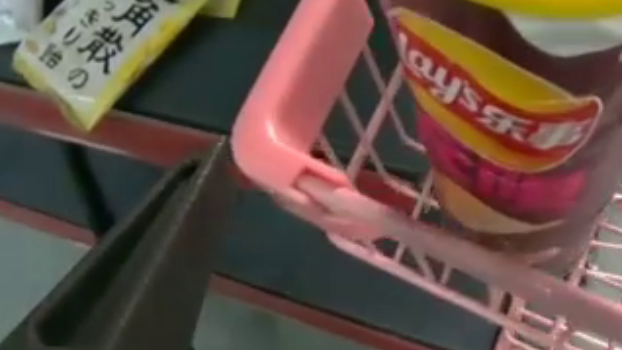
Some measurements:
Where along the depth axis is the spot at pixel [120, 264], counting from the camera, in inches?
3.6
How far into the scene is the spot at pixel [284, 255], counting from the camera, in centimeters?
88.2
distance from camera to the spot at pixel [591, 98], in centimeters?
10.9
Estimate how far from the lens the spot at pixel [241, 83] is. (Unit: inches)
19.8
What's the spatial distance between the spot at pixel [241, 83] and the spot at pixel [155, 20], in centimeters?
8.8
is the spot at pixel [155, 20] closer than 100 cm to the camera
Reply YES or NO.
YES
